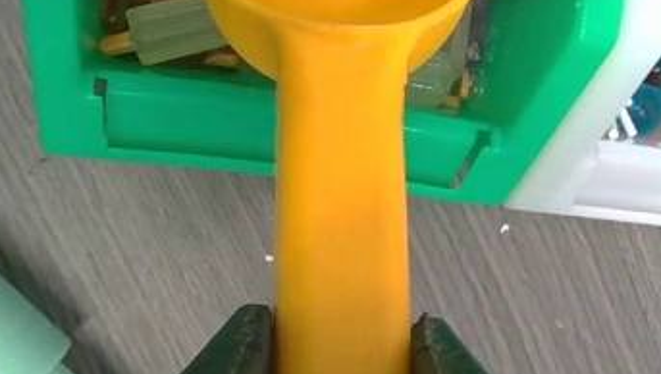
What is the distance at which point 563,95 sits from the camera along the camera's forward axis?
189mm

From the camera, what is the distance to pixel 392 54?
15.4 centimetres

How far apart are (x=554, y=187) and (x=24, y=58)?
146 mm

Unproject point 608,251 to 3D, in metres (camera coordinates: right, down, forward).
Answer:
(0.089, 0.021, 0.263)

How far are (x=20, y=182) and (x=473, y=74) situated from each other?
5.03 inches

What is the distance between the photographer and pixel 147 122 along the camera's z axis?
199 millimetres

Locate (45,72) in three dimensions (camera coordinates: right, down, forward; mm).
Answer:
(-61, -24, 182)

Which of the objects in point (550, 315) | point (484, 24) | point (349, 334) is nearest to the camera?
point (349, 334)

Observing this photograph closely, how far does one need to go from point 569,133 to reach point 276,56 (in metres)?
0.080

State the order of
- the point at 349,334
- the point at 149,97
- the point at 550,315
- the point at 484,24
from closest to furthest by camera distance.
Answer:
the point at 349,334, the point at 149,97, the point at 484,24, the point at 550,315

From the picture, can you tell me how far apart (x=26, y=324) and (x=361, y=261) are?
0.117 meters

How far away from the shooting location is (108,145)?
203 millimetres

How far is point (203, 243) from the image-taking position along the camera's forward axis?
24.2 centimetres

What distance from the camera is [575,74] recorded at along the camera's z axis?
0.183 meters

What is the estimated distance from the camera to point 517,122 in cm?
19.8

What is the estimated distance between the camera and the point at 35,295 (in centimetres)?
23.5

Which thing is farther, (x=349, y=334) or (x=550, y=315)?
(x=550, y=315)

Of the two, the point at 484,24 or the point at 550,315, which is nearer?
the point at 484,24

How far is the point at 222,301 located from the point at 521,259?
93 mm

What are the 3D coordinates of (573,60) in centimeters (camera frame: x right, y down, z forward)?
(5.3, -2.7, 18.0)

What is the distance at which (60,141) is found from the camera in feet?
0.660

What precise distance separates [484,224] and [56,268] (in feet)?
0.415
